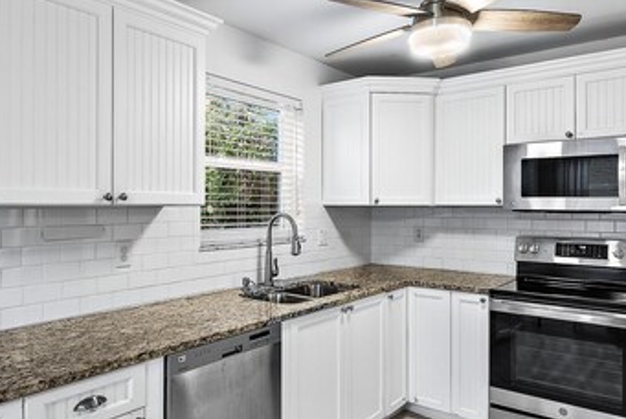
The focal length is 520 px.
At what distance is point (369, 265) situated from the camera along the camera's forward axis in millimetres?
4407

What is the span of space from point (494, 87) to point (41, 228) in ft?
9.51

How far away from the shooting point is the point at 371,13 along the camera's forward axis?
118 inches

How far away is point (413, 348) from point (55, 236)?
236 centimetres

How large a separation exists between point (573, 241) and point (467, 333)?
3.08 feet

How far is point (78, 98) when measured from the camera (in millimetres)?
1965

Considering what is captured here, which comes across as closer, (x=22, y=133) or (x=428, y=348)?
(x=22, y=133)

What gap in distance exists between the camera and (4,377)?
58.7 inches

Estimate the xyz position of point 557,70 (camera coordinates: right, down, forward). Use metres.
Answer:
(1.50, -0.86, 3.33)

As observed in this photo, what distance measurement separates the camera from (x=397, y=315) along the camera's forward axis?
3430 mm

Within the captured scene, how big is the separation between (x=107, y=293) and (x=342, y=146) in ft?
6.71

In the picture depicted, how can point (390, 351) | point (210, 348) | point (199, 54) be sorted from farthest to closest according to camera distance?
point (390, 351) → point (199, 54) → point (210, 348)

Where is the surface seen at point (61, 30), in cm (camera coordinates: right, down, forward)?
(-95, -67, 190)

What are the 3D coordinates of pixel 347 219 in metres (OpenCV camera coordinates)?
(0.27, 0.08, 4.20)

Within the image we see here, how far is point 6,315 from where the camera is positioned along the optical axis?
2.04m

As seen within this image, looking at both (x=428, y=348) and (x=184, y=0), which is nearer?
(x=184, y=0)

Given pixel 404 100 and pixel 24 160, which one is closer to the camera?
pixel 24 160

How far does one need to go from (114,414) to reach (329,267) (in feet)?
7.91

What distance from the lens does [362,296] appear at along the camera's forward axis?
3.03 metres

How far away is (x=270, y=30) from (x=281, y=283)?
160cm

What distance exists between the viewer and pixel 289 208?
3687mm

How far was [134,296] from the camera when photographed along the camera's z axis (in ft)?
8.43

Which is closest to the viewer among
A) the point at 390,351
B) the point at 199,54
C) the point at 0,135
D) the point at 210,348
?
the point at 0,135
